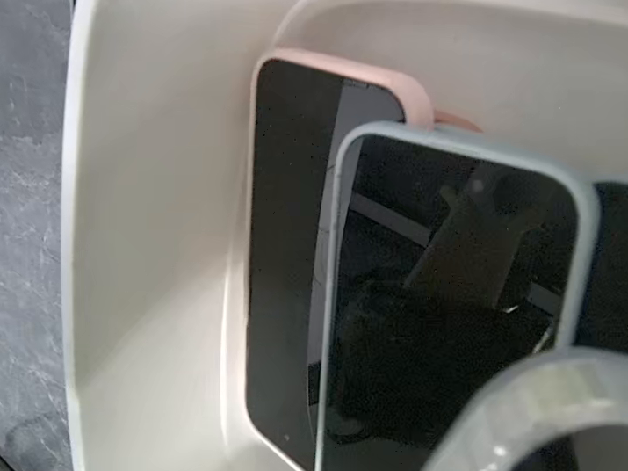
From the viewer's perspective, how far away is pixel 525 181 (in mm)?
138

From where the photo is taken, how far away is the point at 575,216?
5.17 inches

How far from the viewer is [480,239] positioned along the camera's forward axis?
14.9cm

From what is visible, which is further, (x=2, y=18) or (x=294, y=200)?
(x=2, y=18)

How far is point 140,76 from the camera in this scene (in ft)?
0.64

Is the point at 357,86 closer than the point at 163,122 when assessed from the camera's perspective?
Yes

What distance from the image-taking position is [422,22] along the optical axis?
0.634 feet

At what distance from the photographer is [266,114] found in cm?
21.3

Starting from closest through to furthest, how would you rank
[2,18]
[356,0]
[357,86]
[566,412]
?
1. [566,412]
2. [357,86]
3. [356,0]
4. [2,18]

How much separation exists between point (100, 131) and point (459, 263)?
120 mm

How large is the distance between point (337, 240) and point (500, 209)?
0.176 feet

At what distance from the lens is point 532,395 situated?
0.07m

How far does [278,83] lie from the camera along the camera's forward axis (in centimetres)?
20.4

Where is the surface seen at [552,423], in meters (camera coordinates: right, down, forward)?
(0.031, 0.023, 0.073)

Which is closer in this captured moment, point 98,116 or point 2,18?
point 98,116

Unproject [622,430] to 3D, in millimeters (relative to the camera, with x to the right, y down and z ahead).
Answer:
(43, 25, 76)

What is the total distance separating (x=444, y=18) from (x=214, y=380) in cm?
17.8

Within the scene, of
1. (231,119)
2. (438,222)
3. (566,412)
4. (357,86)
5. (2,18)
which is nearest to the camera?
(566,412)

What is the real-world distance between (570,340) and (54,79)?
302 mm

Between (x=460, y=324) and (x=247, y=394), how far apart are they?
0.417 feet

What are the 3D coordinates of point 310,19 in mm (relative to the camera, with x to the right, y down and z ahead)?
(0, -69, 206)

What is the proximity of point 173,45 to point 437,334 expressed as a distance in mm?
118

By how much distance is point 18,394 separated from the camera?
18.04 inches
